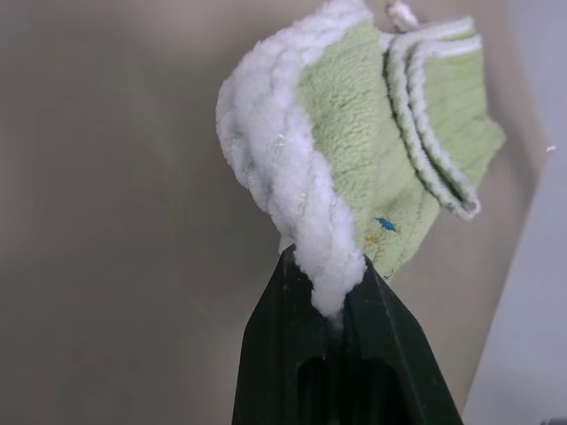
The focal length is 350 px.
Depth of the surface at x=332, y=224 from the viewer, in mm? -> It's about 66 mm away.
the depth at the surface at x=331, y=384, in mm? -> The depth is 63 mm.
Please report the distance between the lens and the surface at x=365, y=369. (in mm) -> Somewhere near 59 mm.
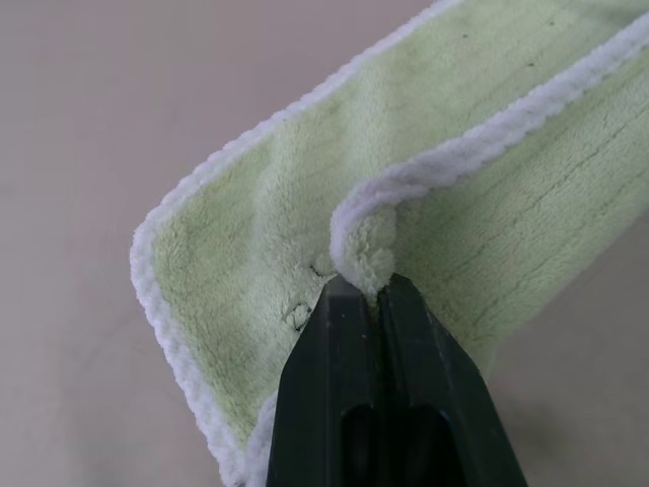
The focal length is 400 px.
Depth of the surface at x=165, y=235 from the viewer, in mm? -> It's about 114 mm away.
the depth at the surface at x=361, y=111, in mm? -> The depth is 131 mm.
Please report the distance between the lens and the surface at x=7, y=307. (in mm) -> Somewhere near 140 mm.
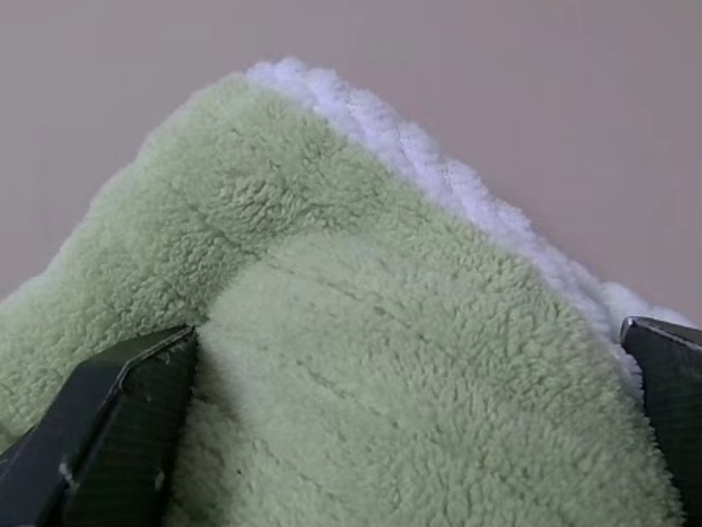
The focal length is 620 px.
Depth of the surface at x=276, y=510 from the viewer, in mm? -> It's about 75 mm away.
the depth at the surface at x=243, y=175, in mm? -> The depth is 104 mm.
Please report the distance between the lens and the surface at x=18, y=480. (in mm) -> Somewhere near 59 mm.
